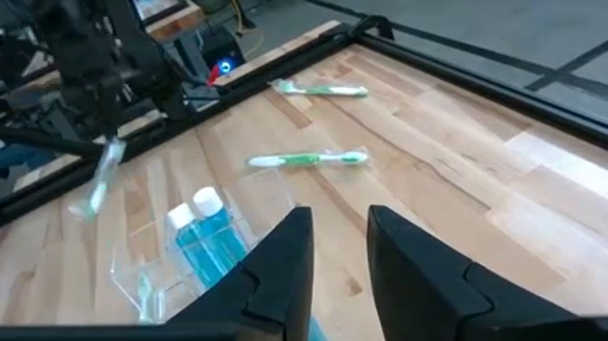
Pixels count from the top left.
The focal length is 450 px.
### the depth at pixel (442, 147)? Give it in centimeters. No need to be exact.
53 cm

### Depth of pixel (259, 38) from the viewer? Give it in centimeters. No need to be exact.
378 cm

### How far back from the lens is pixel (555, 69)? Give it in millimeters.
2051 mm

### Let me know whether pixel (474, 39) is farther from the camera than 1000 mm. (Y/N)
Y

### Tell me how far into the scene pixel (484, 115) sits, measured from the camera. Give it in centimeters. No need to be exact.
55 cm

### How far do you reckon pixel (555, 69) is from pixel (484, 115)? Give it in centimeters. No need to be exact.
182 cm

